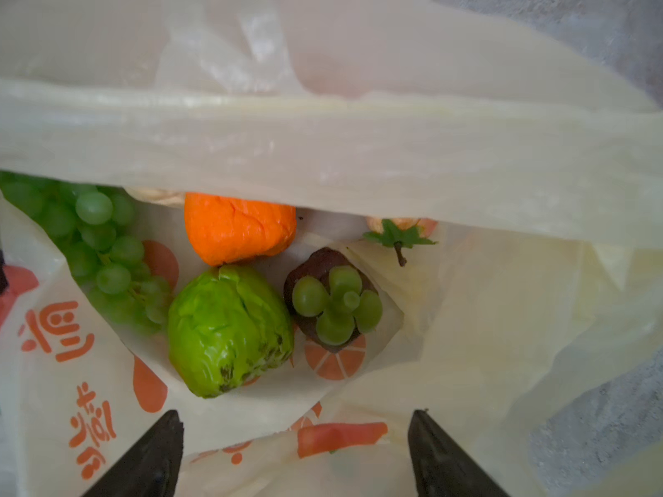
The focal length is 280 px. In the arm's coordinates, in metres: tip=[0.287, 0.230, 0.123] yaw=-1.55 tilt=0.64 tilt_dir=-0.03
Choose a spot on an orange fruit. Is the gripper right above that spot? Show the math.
Orange fruit: pixel (238, 227)
Where the gripper would land: (291, 366)
Error right in the picture ~ -0.030 m
Error up in the picture ~ 0.075 m
Picture right, in the arm's axes = (cos(yaw), sin(yaw)) = (cos(-1.55), sin(-1.55)) = (0.021, -1.000)
Picture up, in the arm's axes = (-sin(yaw), cos(yaw)) = (1.000, 0.021)
Move = error right * picture right + error up * picture up = -0.030 * (0.021, -1.000) + 0.075 * (1.000, 0.021) = (0.074, 0.032) m
Target = tip + move = (0.287, 0.230) + (0.074, 0.032) = (0.361, 0.262) m
Distance to move = sqrt(0.074**2 + 0.032**2) = 0.081 m
Lined up (within 0.02 m)? 0.081 >= 0.02, so no
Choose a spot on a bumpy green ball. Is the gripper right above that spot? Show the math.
Bumpy green ball: pixel (230, 329)
Where the gripper would land: (291, 366)
Error right in the picture ~ -0.032 m
Error up in the picture ~ 0.026 m
Picture right, in the arm's axes = (cos(yaw), sin(yaw)) = (cos(-1.55), sin(-1.55)) = (0.021, -1.000)
Picture up, in the arm's axes = (-sin(yaw), cos(yaw)) = (1.000, 0.021)
Move = error right * picture right + error up * picture up = -0.032 * (0.021, -1.000) + 0.026 * (1.000, 0.021) = (0.025, 0.033) m
Target = tip + move = (0.287, 0.230) + (0.025, 0.033) = (0.312, 0.263) m
Distance to move = sqrt(0.025**2 + 0.033**2) = 0.041 m
Lined up (within 0.02 m)? 0.041 >= 0.02, so no
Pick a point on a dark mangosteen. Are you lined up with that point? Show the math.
Dark mangosteen: pixel (334, 301)
Where the gripper would land: (291, 366)
Error right in the picture ~ 0.022 m
Error up in the picture ~ 0.040 m
Picture right, in the arm's axes = (cos(yaw), sin(yaw)) = (cos(-1.55), sin(-1.55)) = (0.021, -1.000)
Picture up, in the arm's axes = (-sin(yaw), cos(yaw)) = (1.000, 0.021)
Move = error right * picture right + error up * picture up = 0.022 * (0.021, -1.000) + 0.040 * (1.000, 0.021) = (0.040, -0.021) m
Target = tip + move = (0.287, 0.230) + (0.040, -0.021) = (0.327, 0.209) m
Distance to move = sqrt(0.040**2 + (-0.021)**2) = 0.045 m
Lined up (within 0.02 m)? 0.045 >= 0.02, so no
